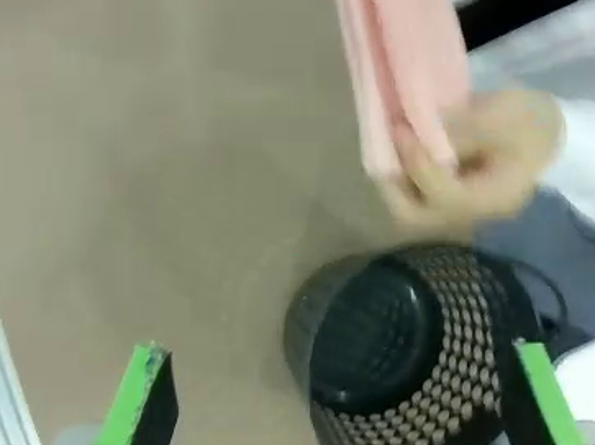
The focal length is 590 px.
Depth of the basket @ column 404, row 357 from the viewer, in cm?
72.6 cm.
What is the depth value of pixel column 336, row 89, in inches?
27.9 in.
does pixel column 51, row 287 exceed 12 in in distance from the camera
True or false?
True.
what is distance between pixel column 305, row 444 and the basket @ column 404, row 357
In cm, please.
16.6 cm.
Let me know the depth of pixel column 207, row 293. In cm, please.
67.8 cm.
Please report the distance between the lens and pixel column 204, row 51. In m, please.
0.669 m.
